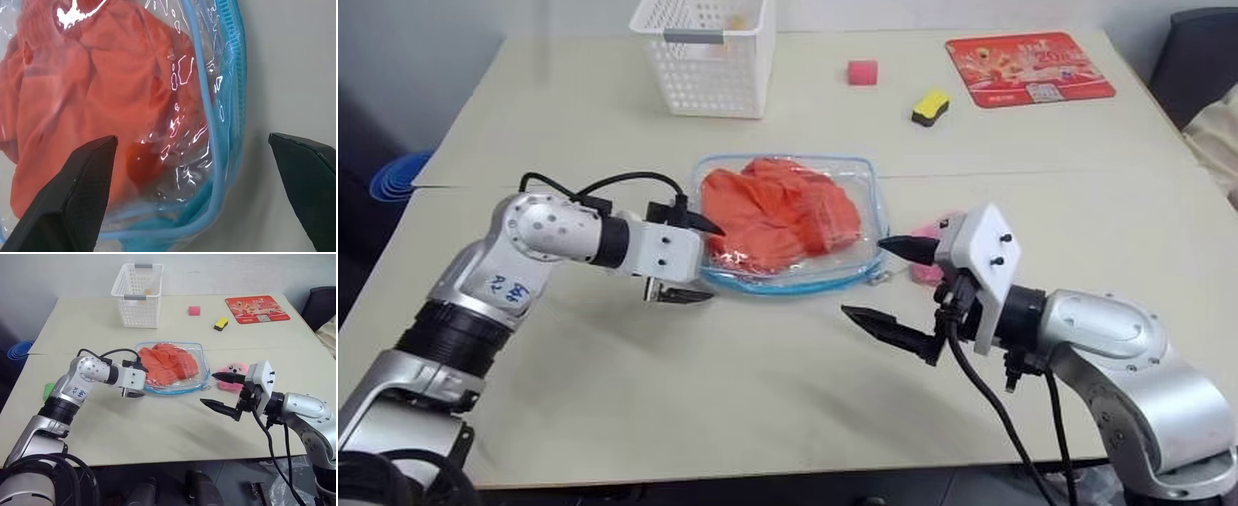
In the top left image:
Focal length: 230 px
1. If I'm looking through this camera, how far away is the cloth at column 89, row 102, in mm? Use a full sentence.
The z-distance from the camera to the cloth at column 89, row 102 is 146 millimetres.
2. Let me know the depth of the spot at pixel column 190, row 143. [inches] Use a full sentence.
The camera is separated from the spot at pixel column 190, row 143 by 4.3 inches.
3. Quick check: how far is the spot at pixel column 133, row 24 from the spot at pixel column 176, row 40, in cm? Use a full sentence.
In the real scene, the spot at pixel column 133, row 24 and the spot at pixel column 176, row 40 are separated by 3.8 centimetres, point to point.
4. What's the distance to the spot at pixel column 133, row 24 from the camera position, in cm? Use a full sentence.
In camera coordinates, the spot at pixel column 133, row 24 has a depth of 14.2 centimetres.
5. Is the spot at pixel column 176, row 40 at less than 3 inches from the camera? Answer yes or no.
No
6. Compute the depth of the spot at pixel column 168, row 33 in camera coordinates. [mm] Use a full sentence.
The depth of the spot at pixel column 168, row 33 is 126 millimetres.
